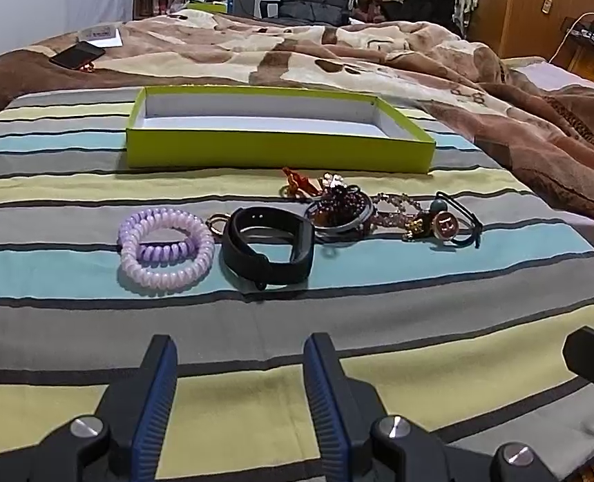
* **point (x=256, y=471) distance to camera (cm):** 13.9
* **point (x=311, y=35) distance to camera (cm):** 136.8
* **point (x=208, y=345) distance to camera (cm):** 18.7
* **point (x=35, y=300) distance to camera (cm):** 19.1
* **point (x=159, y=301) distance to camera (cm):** 20.9
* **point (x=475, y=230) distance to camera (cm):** 31.5
